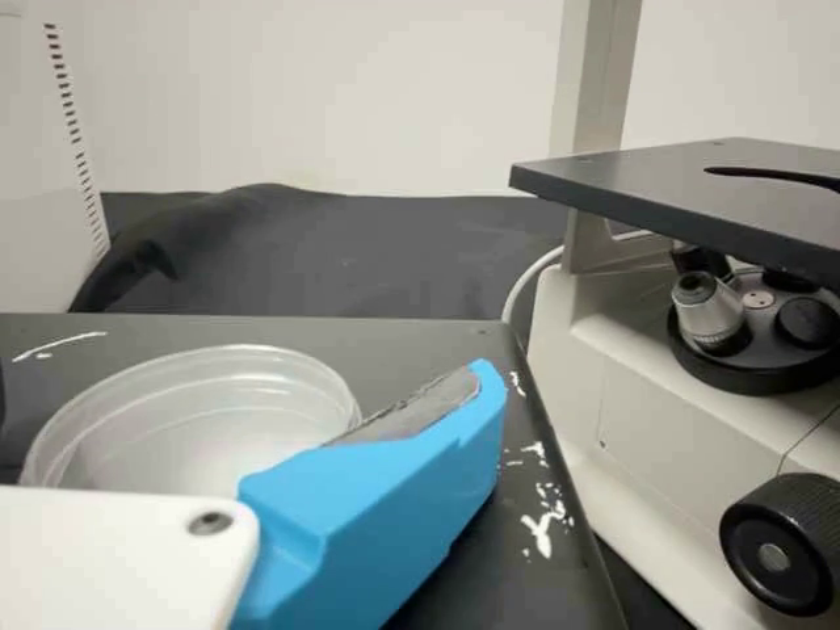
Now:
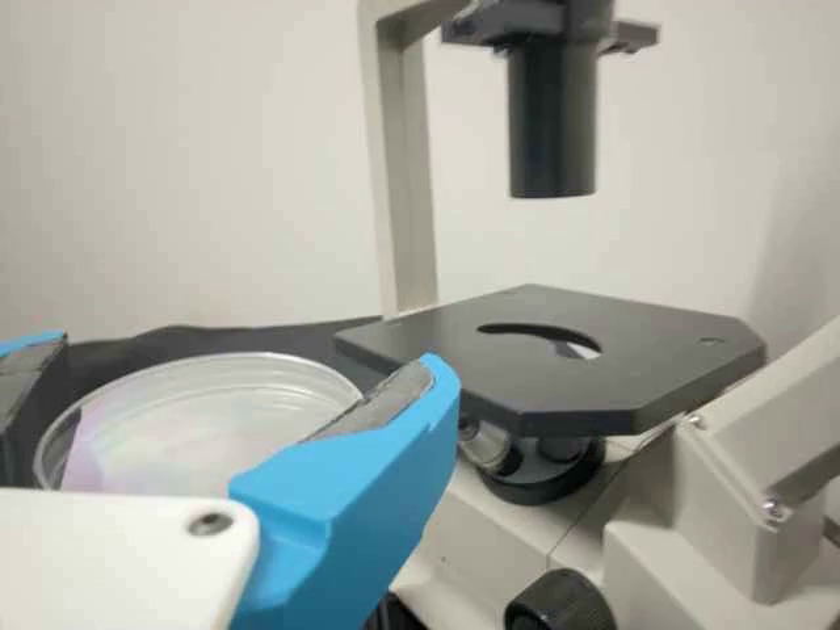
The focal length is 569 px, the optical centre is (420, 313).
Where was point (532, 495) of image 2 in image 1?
[759, 383]
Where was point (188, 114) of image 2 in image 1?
out of view
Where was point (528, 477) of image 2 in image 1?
[759, 360]
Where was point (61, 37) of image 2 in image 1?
out of view
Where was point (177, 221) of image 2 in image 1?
[280, 70]
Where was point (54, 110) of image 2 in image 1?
out of view
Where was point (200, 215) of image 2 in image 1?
[303, 65]
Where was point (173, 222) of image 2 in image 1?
[276, 71]
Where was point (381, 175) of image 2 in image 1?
out of view
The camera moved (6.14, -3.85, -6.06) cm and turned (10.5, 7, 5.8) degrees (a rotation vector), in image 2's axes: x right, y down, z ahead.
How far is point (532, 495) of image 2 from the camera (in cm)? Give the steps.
Match in image 1: (759, 383)
Lens distortion: small
With the camera's turn undone = (759, 383) rotated by (-10.5, -7, -5.8) degrees = (690, 454)
Disparity in x = 690 - 532 = 158 px
Pixels from centre = 690 - 420 = 270 px
Depth = (focal length * move right - pixels from centre * move ahead) / disparity = (569 * 6.14 - 270 * (-6.06)) / 158 = (3493.66 - (-1636.2)) / 158 = 5129.86 / 158 = 32.5 cm
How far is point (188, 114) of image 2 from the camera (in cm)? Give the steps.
Match in image 1: out of view, so can't triangulate
Estimated depth: about 116.7 cm
